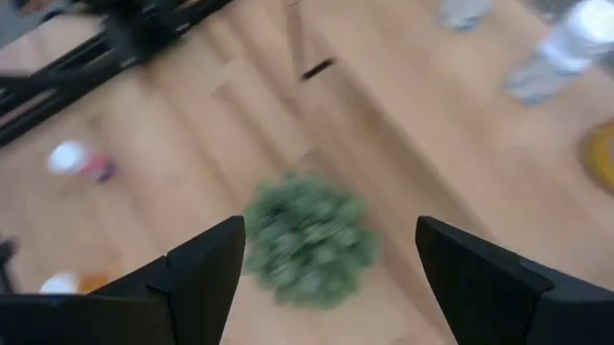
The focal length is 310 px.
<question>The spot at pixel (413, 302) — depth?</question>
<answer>approx. 397mm</answer>
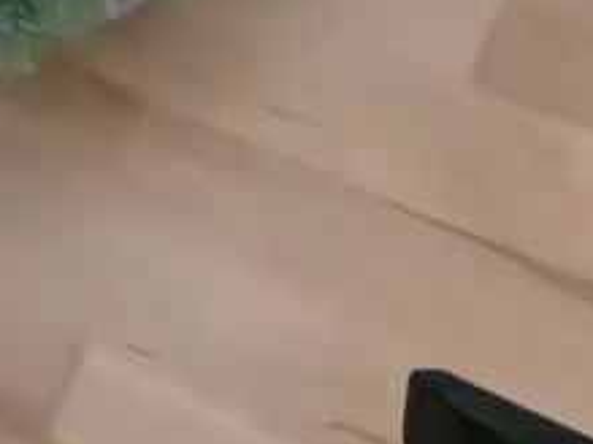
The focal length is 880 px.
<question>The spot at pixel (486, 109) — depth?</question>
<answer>approx. 322mm</answer>
